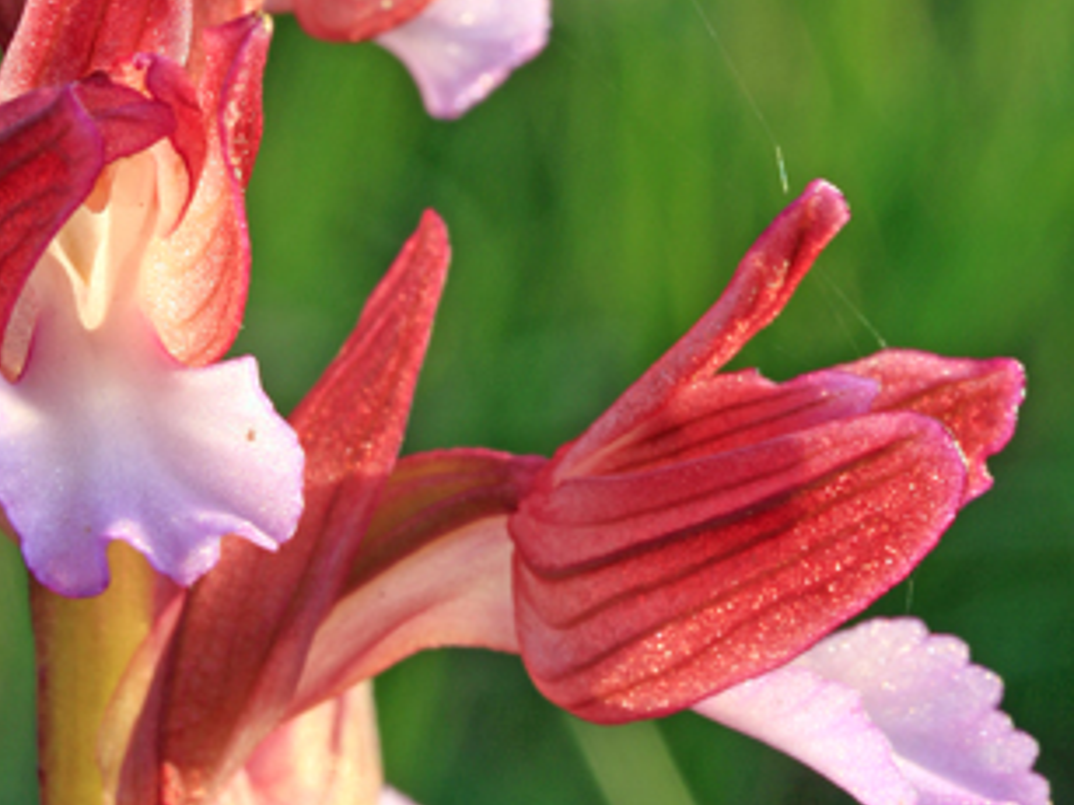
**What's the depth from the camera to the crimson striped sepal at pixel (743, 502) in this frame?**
106 millimetres.

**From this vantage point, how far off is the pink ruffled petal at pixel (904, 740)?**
111 millimetres.

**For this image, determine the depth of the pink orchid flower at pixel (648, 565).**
107 millimetres.

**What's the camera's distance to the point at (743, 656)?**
106 millimetres.

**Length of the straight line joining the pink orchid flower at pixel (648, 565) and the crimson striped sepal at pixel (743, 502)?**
3 millimetres.

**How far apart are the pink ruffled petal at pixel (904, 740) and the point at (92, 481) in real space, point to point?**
27 millimetres.

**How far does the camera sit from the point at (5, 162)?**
100 millimetres.

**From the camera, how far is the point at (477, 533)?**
114 millimetres.

